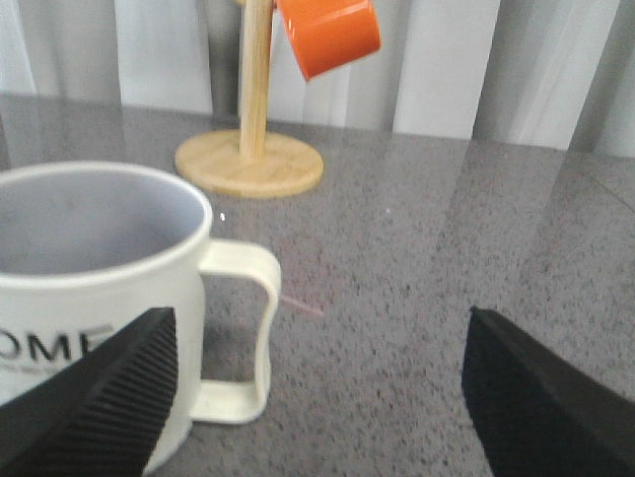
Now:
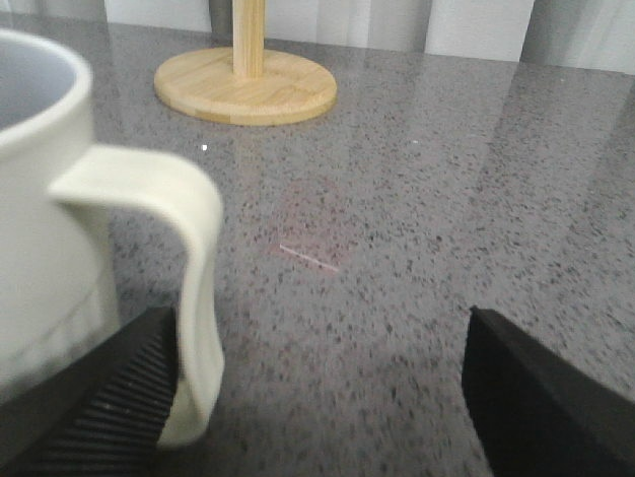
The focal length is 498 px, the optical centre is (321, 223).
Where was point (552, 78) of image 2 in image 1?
[497, 155]
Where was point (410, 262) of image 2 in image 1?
[387, 305]
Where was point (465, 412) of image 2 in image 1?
[427, 406]
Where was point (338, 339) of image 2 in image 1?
[338, 359]
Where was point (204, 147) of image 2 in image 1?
[222, 217]
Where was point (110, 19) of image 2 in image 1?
[124, 102]
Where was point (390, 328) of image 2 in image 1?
[374, 352]
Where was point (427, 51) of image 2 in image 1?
[395, 130]
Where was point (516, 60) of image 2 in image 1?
[468, 138]
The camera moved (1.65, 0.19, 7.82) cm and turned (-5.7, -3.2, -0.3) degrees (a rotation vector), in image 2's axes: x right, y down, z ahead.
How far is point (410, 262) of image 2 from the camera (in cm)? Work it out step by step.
Same point in image 1: (387, 305)
Lens distortion: small
Without the rotation = (387, 305) rotated by (5.7, 3.2, 0.3) degrees = (414, 256)
Disparity in y = 256 - 262 = -6 px, too small to triangulate
Estimated depth: about 22.0 cm
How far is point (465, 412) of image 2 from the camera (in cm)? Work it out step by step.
Same point in image 1: (427, 406)
Lens distortion: small
Without the rotation = (427, 406) rotated by (5.7, 3.2, 0.3) degrees = (452, 354)
Disparity in y = 354 - 412 = -58 px
Pixels from centre = 354 - 223 = 131 px
Depth = (focal length * move down - pixels from centre * move ahead) / disparity = (498 * 0.19 - 131 * 7.82) / (-58) = (94.62 - 1024.42) / (-58) = -929.8 / (-58) = 16.0 cm
